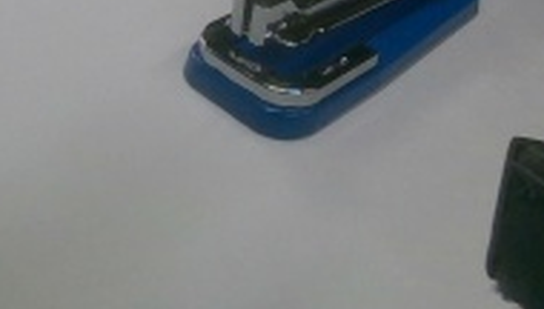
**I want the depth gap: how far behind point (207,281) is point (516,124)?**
0.067 metres

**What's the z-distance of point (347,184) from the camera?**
0.206 metres

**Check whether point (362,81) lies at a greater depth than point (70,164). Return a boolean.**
true

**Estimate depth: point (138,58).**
0.241 metres

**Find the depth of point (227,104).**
0.220 metres

